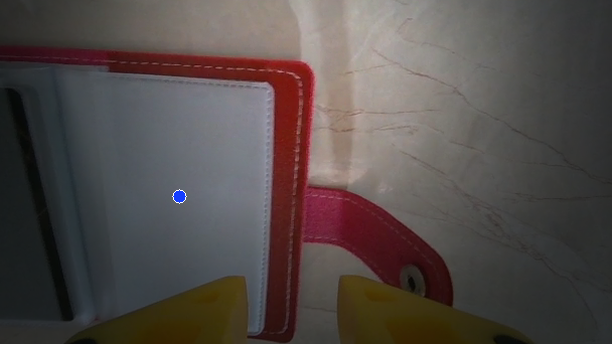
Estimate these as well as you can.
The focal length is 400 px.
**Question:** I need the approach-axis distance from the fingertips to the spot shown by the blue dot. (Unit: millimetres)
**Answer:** About 37mm.

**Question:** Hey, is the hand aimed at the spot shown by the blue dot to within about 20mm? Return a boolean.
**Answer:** False

